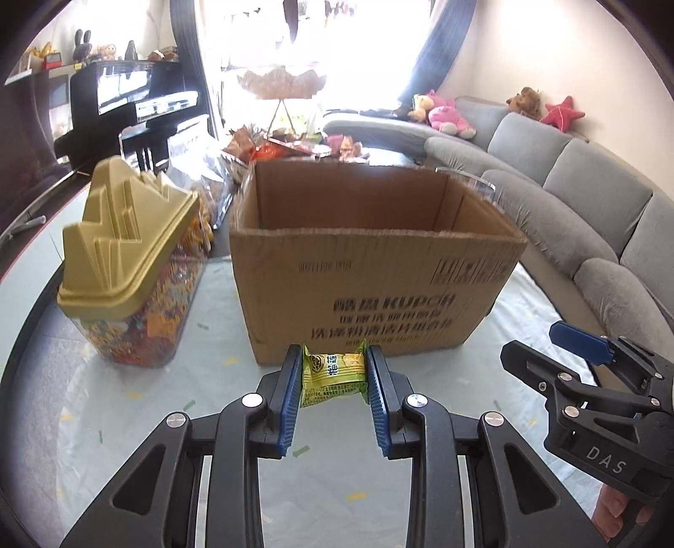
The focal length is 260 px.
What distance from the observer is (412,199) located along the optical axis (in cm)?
28.7

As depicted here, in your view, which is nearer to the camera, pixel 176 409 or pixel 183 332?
pixel 176 409

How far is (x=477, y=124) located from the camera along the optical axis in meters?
1.667

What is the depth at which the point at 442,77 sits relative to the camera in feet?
6.091

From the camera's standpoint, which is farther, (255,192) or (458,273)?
(255,192)

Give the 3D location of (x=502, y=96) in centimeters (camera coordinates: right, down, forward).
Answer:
(153.8, -173.7, 149.3)

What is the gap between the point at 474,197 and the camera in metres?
0.238

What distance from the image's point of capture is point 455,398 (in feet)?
0.736

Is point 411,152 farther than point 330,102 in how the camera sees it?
No

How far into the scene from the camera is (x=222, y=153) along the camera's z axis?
370mm

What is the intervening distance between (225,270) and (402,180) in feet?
0.836

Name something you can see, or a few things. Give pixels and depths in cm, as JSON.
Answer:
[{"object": "gold crown-shaped lid", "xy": [127, 261], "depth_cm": 16.7}, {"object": "small yellow-green snack packet", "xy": [333, 374], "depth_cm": 11.0}, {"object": "open cardboard box", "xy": [371, 291], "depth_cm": 18.0}]

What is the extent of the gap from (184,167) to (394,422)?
0.452 meters

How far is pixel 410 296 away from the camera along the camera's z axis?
190 mm

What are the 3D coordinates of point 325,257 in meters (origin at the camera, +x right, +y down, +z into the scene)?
(-0.005, -0.017, 0.154)

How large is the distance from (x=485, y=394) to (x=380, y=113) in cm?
206.4

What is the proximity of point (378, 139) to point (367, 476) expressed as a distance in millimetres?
1866

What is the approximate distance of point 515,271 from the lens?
38.0cm
